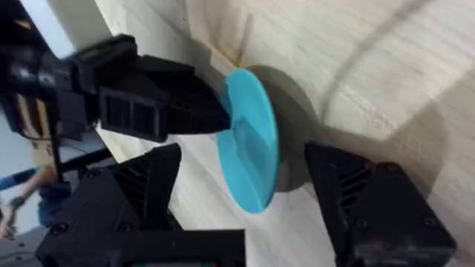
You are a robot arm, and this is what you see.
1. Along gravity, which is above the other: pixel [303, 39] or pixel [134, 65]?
pixel [134, 65]
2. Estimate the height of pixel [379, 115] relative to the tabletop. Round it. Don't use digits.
zero centimetres
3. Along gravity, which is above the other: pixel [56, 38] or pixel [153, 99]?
pixel [56, 38]
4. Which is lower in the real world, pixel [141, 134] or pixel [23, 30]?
pixel [141, 134]
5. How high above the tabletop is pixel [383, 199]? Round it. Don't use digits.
five centimetres
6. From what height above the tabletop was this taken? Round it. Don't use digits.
seventeen centimetres
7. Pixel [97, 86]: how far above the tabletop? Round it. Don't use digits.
ten centimetres
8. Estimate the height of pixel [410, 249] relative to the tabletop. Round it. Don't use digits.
seven centimetres
